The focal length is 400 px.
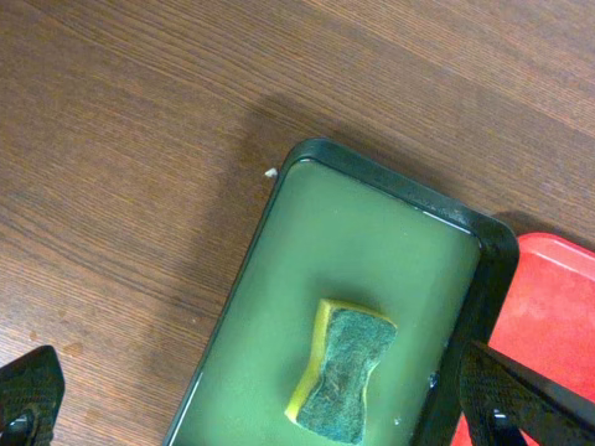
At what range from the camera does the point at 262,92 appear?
1.058 ft

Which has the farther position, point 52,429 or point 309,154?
point 309,154

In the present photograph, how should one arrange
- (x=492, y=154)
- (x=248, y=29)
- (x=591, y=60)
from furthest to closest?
(x=591, y=60), (x=492, y=154), (x=248, y=29)

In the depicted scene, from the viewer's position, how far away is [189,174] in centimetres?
30.6

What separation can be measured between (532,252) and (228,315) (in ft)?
0.843

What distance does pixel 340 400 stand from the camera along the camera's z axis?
11.41 inches

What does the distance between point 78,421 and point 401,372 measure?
245 millimetres

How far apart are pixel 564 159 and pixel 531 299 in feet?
0.418

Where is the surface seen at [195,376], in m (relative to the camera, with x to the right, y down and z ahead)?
(-0.073, 0.109, 0.281)

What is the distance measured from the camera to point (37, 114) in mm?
287

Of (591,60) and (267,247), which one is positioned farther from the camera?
(591,60)

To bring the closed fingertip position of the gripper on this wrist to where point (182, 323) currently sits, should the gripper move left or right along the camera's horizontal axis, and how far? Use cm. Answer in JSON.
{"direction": "left", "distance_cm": 7.8}

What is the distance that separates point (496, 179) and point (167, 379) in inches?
12.34

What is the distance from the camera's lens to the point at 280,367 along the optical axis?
1.001ft

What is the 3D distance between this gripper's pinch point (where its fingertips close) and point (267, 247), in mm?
215

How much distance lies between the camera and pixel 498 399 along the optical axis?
8.3cm

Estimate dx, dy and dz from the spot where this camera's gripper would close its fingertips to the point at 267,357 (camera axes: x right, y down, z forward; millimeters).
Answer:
(-15, 68, 209)

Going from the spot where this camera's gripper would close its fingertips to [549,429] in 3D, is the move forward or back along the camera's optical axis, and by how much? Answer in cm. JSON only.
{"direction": "back", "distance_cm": 2.4}

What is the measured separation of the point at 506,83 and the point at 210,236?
11.35 inches

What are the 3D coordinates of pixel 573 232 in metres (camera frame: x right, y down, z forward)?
(0.237, 0.008, 0.366)

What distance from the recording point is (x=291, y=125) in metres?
0.325

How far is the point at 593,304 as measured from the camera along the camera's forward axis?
1.187 ft

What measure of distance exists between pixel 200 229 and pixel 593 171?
1.135 ft

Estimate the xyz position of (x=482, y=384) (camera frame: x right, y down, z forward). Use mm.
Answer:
(39, 35, 89)

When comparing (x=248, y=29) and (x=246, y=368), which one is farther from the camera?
(x=248, y=29)

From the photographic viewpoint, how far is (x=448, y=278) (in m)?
0.335

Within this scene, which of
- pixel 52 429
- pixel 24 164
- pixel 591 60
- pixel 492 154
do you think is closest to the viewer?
pixel 52 429
